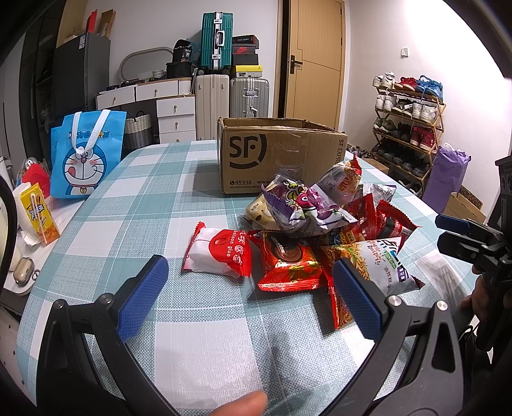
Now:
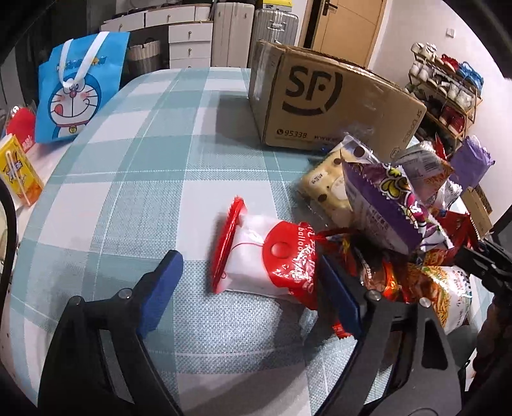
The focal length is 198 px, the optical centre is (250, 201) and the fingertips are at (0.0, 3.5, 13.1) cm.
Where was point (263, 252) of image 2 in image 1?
[209, 243]
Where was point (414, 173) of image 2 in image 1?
[329, 186]
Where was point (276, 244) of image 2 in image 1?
[218, 239]
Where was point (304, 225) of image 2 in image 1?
[239, 230]
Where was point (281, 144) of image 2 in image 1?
[235, 191]
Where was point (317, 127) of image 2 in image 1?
[257, 175]
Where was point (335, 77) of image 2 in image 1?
[260, 137]
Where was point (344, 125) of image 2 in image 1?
[277, 169]
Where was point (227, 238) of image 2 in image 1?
[191, 241]
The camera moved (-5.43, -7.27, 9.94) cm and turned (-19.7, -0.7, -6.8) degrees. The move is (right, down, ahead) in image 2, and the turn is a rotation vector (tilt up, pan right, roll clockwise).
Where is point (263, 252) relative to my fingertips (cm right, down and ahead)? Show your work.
In image 1: (209, 243)
Lens distortion: small
Corrected for the turn = (209, 243) rotated by (19.7, 0.7, 6.8) degrees = (211, 169)
Shift in y = 169 − 252 = -83 px
Pixels from centre = 169 − 201 = -32 px
Depth = (focal length × move down − pixels from centre × move ahead) ÷ shift = (198 × (-7.27) − (-32) × 9.94) ÷ (-83) = (-1439.46 − (-318.08)) ÷ (-83) = -1121.38 ÷ (-83) = 13.5 cm
Right of the camera = (x − centre x) × depth ÷ focal length = (263 − 250) × 13.5 ÷ 198 = 0.9 cm
Down from the camera = (y − centre y) × depth ÷ focal length = (252 − 201) × 13.5 ÷ 198 = 3.5 cm
From the fingertips = (right, down, depth) − fingertips = (0.9, 3.5, 13.5) − (0.0, 3.5, 13.1) = (0.9, 0.0, 0.4) cm
Is that point where the fingertips would close? yes
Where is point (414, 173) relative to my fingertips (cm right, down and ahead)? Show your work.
In image 1: (329, 186)
Lens distortion: too large to triangulate
Estimated depth ≈ 16.5 cm
Right of the camera ≈ 18.7 cm
Down from the camera ≈ -3.1 cm
From the fingertips = (right, down, depth) − fingertips = (18.7, -3.1, 16.5) − (0.0, 3.5, 13.1) = (18.7, -6.6, 3.4) cm
Is that point where the fingertips would close? no
